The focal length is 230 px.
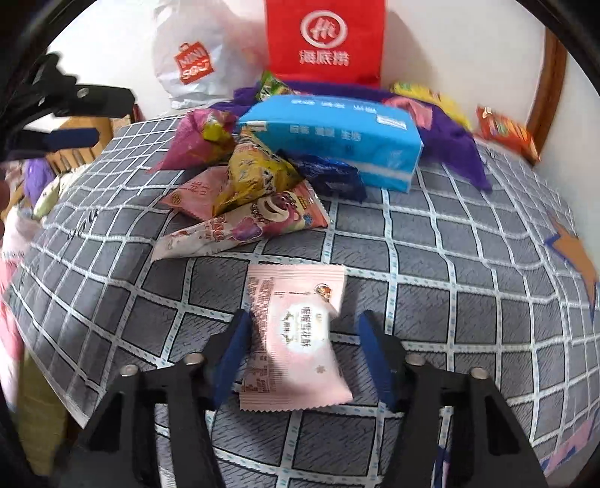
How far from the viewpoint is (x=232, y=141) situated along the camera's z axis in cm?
19.5

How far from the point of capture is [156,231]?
158mm

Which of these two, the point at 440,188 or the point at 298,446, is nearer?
the point at 298,446

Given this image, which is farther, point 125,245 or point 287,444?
point 125,245

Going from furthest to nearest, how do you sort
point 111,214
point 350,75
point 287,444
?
1. point 350,75
2. point 111,214
3. point 287,444

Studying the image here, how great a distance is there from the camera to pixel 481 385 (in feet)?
0.158

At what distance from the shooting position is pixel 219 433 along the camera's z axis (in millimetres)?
85

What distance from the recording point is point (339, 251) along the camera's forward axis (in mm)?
147

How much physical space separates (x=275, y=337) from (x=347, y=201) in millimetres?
125

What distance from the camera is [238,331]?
9.2cm

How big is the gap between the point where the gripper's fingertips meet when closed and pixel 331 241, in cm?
5.5

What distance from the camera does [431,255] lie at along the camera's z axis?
5.82 inches

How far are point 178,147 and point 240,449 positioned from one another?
22.9 cm

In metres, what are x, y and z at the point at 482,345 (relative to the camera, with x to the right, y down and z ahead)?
(0.113, 0.057, 0.106)

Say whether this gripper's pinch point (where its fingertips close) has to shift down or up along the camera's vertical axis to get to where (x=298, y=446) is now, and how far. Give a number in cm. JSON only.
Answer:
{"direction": "down", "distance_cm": 5.6}

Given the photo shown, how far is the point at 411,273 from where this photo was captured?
135 mm

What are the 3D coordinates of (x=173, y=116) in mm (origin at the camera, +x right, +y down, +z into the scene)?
(-250, -261, 325)

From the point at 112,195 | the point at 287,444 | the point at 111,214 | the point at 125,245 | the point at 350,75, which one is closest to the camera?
the point at 287,444

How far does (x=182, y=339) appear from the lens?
0.115 metres

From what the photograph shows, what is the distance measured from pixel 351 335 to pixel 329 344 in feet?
0.087

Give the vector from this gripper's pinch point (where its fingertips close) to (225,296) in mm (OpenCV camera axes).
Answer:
(-49, -12, 2)

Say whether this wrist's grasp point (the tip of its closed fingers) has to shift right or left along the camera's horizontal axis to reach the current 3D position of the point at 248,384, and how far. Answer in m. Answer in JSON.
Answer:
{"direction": "left", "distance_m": 0.028}

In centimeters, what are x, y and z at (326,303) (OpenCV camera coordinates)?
(1.0, 2.3, 11.0)

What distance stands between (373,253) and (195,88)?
0.515 meters

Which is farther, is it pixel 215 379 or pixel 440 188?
pixel 440 188

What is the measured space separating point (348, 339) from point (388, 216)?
103mm

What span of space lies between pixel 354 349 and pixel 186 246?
0.116 meters
